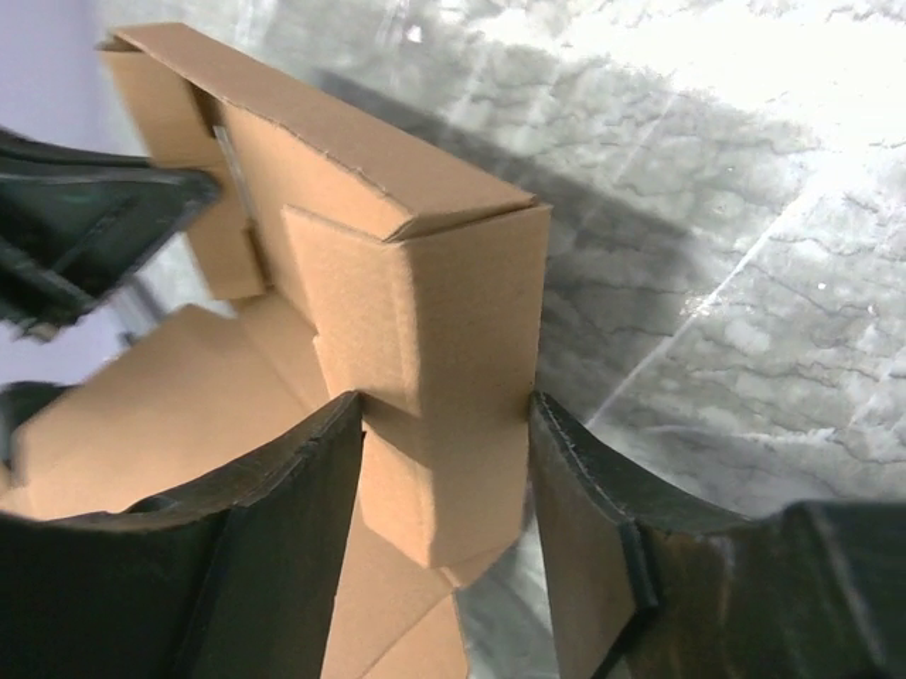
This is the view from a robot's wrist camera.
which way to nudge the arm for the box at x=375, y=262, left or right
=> Left, no doubt.
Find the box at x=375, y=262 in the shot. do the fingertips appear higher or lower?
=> In the shot, the fingertips appear lower than the box at x=375, y=262.
